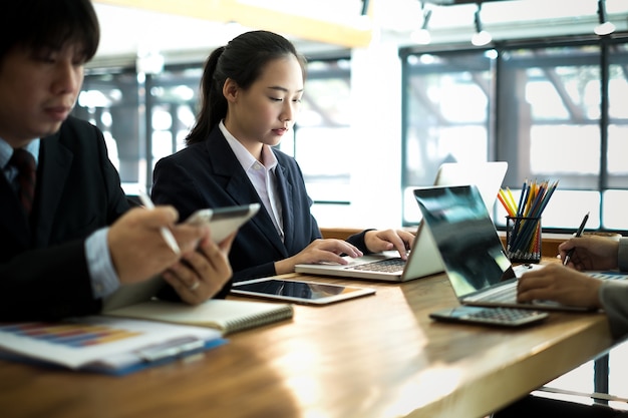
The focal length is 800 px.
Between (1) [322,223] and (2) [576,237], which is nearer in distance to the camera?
(2) [576,237]

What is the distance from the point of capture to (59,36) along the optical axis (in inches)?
50.3

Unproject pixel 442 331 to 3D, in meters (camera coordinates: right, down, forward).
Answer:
(0.22, 0.21, 1.40)

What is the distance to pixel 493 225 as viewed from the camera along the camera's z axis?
1935 millimetres

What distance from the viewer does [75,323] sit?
4.16 feet

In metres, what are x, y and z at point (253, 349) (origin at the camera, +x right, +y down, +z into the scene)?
(-0.09, 0.21, 1.22)

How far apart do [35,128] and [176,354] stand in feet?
1.52

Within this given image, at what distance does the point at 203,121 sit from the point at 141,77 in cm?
911

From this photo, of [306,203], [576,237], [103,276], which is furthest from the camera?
[306,203]

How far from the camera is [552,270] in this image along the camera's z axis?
5.22ft

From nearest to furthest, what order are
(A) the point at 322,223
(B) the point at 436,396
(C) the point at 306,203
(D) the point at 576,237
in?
(B) the point at 436,396 → (D) the point at 576,237 → (C) the point at 306,203 → (A) the point at 322,223

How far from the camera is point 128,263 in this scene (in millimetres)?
1167

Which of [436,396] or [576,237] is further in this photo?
[576,237]

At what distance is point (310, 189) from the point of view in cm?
1061

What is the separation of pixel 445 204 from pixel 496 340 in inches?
18.8

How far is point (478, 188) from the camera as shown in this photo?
6.79 feet

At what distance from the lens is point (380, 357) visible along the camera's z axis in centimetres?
120

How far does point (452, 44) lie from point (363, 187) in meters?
1.96

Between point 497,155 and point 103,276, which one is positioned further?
point 497,155

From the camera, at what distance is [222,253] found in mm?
1363

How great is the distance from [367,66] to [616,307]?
798 centimetres

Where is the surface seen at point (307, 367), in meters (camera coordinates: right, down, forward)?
(-0.01, 0.22, 1.13)

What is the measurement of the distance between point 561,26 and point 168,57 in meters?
5.38
